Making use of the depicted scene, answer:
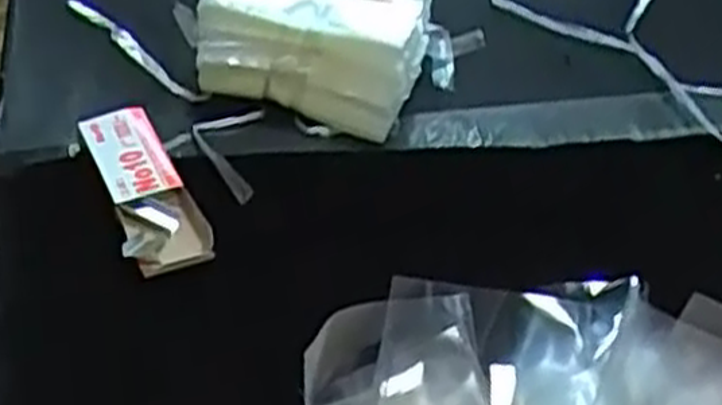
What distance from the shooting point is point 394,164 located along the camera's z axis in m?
0.45

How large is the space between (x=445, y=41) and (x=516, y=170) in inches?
2.78

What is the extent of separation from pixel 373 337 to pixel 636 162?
21.9 cm

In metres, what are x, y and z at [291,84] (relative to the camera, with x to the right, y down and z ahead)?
(-0.031, -0.054, 0.459)

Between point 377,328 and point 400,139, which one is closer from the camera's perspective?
point 377,328

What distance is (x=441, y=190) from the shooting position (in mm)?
460

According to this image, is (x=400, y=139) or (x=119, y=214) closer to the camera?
(x=119, y=214)

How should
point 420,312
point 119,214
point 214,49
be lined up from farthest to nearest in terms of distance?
point 214,49
point 119,214
point 420,312

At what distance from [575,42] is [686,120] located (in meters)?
0.08

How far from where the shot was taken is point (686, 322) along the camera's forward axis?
0.31m

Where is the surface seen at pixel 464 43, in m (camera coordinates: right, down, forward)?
(0.049, -0.075, 0.486)

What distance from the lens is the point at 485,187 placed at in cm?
47.0

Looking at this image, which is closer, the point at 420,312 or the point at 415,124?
the point at 420,312

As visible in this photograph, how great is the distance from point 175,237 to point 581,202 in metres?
0.20

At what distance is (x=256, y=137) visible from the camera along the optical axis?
46.2cm

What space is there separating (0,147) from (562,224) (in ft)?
0.88

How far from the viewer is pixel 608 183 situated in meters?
0.49

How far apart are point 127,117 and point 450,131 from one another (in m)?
0.15

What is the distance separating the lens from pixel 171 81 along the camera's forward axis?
0.48 m

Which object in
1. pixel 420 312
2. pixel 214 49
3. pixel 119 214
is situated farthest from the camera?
pixel 214 49

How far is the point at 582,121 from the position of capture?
476mm

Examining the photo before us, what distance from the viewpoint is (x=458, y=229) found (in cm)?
48.5

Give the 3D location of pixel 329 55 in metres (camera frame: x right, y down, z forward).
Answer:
(-0.014, -0.063, 0.440)
